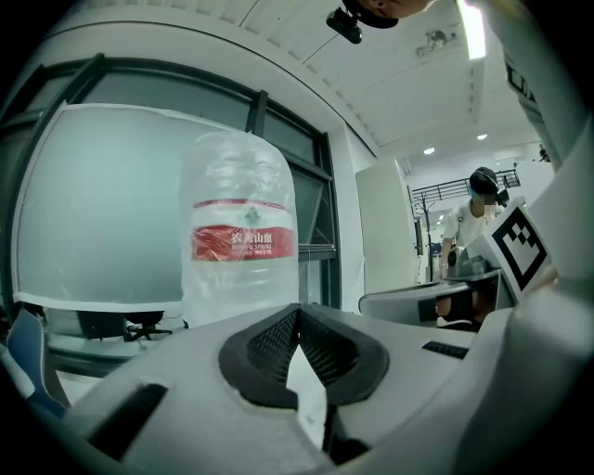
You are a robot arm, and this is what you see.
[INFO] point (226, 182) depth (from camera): 0.19 m
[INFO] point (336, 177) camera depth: 1.45 m
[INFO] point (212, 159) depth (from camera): 0.19 m
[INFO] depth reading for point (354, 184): 1.29 m
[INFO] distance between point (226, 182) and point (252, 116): 1.25 m
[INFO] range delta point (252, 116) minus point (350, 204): -0.37 m
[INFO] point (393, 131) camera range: 1.70 m
